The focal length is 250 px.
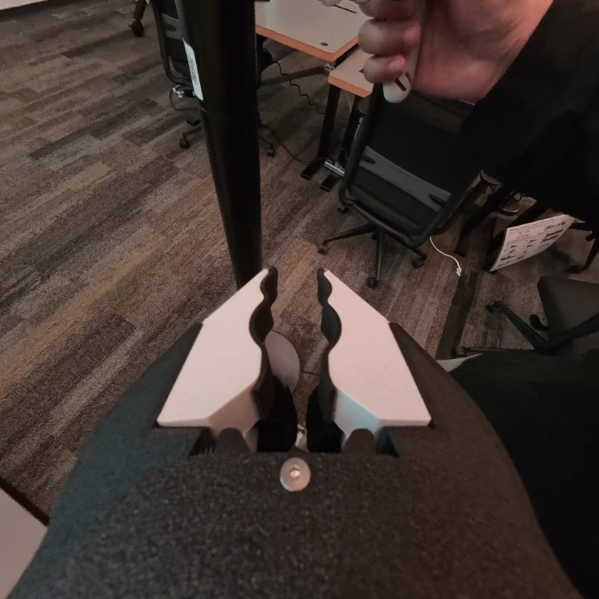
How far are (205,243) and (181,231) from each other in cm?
17.5

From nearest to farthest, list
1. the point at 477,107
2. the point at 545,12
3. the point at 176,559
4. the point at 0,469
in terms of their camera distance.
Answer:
the point at 176,559 < the point at 545,12 < the point at 477,107 < the point at 0,469

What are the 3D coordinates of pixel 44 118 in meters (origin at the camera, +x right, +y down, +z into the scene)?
(-1.880, -1.335, 1.853)

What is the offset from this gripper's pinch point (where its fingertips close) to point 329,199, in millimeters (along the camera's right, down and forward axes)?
(217, -709, 1660)

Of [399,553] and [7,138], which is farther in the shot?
[7,138]

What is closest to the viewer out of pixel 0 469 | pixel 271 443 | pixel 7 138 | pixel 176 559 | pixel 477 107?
pixel 176 559

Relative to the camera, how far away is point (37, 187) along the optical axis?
1565 mm

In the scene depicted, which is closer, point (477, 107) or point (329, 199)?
point (477, 107)

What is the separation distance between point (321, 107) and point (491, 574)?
9.717 ft

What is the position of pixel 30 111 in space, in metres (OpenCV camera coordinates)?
(-1.999, -1.394, 1.867)

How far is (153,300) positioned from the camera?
4.340ft

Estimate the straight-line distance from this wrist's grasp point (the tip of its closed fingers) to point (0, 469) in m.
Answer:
1.532

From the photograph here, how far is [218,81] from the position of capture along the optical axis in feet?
0.594

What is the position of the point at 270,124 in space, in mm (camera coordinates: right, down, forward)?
(-246, -1498, 2145)

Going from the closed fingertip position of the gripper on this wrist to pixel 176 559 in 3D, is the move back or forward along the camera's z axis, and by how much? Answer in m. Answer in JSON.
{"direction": "back", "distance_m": 0.113}

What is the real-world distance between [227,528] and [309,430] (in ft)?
2.166

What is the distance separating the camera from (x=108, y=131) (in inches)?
73.47

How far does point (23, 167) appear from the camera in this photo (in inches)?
63.83

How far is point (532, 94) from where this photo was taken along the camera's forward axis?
192 millimetres

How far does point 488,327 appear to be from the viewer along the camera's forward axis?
58.24 inches

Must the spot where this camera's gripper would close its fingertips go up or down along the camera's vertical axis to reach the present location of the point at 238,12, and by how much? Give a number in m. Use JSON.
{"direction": "up", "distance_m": 0.164}

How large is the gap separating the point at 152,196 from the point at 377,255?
4.858 feet

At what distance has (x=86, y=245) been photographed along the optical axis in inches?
55.97

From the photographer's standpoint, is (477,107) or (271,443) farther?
(271,443)

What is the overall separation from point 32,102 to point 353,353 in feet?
10.331

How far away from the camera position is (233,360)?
0.080 m

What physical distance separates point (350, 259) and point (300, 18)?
50.13 inches
